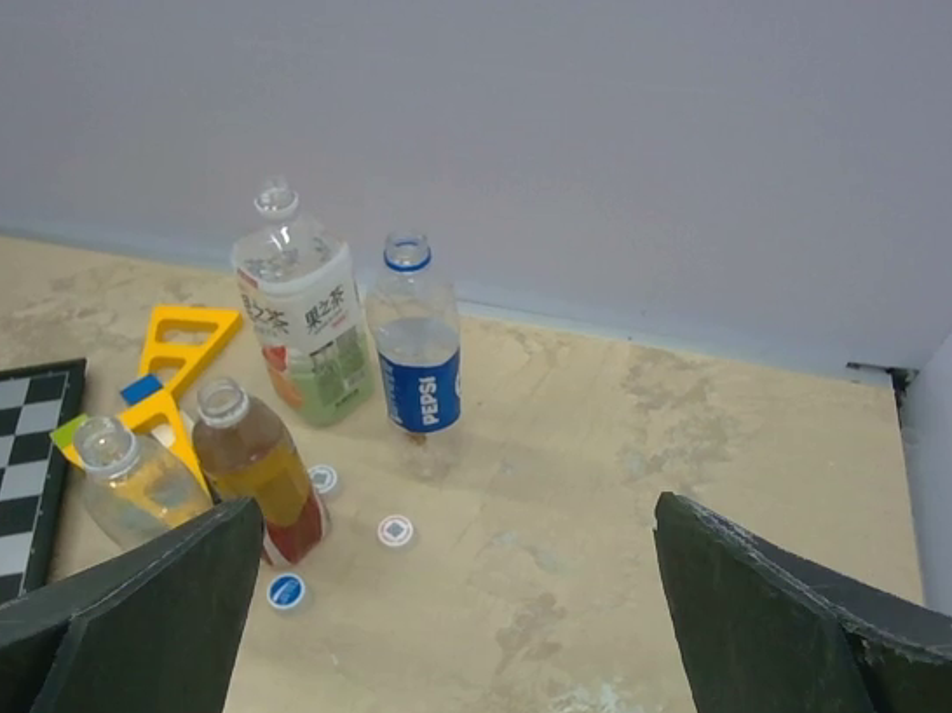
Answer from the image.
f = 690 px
Input: If I wanted my jaws lined up with the bottle at (295, 271), how far would I slide sideways?
Output: The side offset from the fingertips to the bottle at (295, 271) works out to 12.2 centimeters to the left.
Input: If I wanted my jaws lined up with the white cap at (396, 530), how far would I slide sideways?
Output: The side offset from the fingertips to the white cap at (396, 530) works out to 5.2 centimeters to the left.
Input: Along the gripper's pointing direction, how far is the fingertip plane from the white cap at (396, 530)?
Output: Projected onto the approach axis, the distance from the fingertips to the white cap at (396, 530) comes to 21.2 centimeters.
Input: How far forward until the jaws are level with the bottle at (295, 271)?
Output: In the pointing direction, the distance still to close between the jaws and the bottle at (295, 271) is 33.2 centimeters.
